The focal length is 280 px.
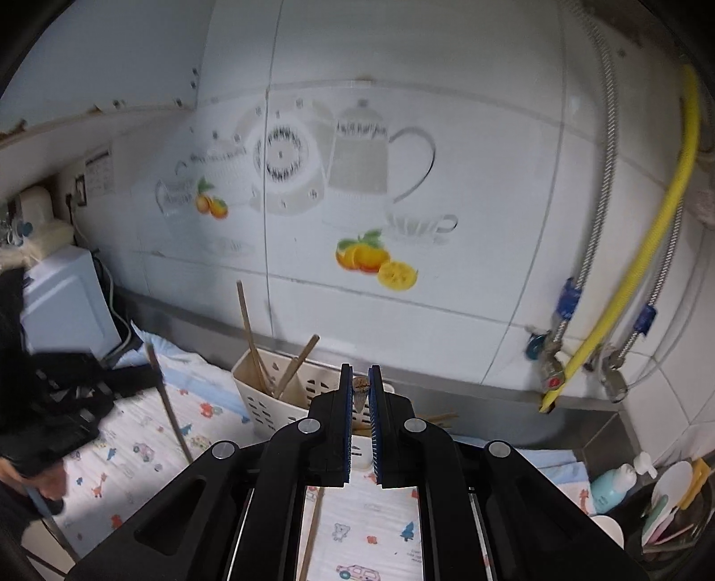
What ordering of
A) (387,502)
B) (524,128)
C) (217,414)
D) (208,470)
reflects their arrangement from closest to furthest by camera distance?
1. (208,470)
2. (524,128)
3. (387,502)
4. (217,414)

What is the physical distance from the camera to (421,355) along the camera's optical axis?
0.371m

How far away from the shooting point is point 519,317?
0.303 meters

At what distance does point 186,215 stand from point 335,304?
0.903 ft

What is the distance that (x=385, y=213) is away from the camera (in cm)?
28.9

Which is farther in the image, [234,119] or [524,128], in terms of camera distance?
[234,119]

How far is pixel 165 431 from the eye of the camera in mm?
344

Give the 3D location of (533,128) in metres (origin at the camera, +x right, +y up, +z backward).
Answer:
(0.181, 0.181, -0.196)

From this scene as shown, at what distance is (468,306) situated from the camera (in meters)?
0.317

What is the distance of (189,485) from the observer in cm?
5.0

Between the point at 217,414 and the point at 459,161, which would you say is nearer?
the point at 459,161

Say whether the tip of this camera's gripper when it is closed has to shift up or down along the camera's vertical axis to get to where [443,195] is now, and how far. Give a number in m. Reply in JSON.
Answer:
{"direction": "up", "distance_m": 0.150}

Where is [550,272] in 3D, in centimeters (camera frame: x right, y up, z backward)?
(22.9, 3.7, -26.5)

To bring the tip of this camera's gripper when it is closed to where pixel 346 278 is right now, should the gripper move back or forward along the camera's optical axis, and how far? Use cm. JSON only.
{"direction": "forward", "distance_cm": 21.2}

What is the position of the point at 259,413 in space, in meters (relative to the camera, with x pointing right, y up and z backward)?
(-0.131, -0.147, -0.334)

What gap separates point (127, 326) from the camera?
52.0 cm

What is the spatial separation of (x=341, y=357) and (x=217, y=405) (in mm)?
243

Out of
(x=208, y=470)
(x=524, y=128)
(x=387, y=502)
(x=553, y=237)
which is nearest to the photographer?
(x=208, y=470)

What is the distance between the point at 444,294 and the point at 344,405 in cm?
25.5

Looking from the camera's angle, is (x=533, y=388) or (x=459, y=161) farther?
(x=533, y=388)

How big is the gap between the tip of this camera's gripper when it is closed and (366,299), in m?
0.224

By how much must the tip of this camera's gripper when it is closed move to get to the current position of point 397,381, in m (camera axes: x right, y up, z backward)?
(0.057, -0.072, -0.247)

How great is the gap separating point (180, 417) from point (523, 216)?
1.907ft

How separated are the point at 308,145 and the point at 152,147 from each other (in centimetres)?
29.7

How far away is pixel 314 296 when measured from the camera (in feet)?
1.204

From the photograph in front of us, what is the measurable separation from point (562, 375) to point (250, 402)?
0.389 metres

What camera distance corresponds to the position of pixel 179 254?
1.302 ft
